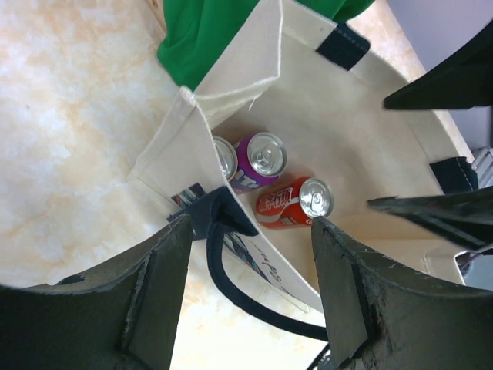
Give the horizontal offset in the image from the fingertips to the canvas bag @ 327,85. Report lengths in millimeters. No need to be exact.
Measured left/right from the fingertips, the canvas bag sits 73 millimetres to the right.
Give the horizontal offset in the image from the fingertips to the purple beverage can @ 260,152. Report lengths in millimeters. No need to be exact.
Measured left/right from the fingertips, the purple beverage can @ 260,152 sits 9 millimetres to the right.
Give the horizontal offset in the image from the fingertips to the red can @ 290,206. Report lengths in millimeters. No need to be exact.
Measured left/right from the fingertips, the red can @ 290,206 sits 47 millimetres to the right.
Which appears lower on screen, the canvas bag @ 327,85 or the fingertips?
In the 2D image, the fingertips appear lower than the canvas bag @ 327,85.
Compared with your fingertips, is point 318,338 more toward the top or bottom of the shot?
Point 318,338 is nearer the bottom of the shot than the fingertips.
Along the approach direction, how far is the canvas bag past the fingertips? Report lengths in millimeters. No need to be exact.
Projected onto the approach axis, the distance from the fingertips to the canvas bag comes to 186 millimetres.
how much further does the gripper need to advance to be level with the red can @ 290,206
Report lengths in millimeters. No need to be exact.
To be level with the red can @ 290,206, the gripper must still advance 141 millimetres.
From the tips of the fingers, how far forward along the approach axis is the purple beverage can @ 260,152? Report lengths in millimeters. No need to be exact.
Only counting the approach direction, the purple beverage can @ 260,152 is forward of the fingertip plane by 175 millimetres.
